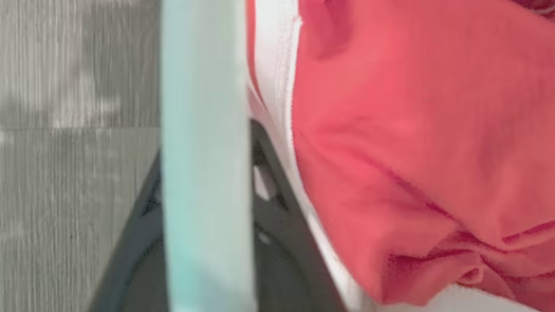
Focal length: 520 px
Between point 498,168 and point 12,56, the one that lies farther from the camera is point 12,56.
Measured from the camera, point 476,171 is 7.0 in away.
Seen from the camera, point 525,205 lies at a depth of 7.1 in.
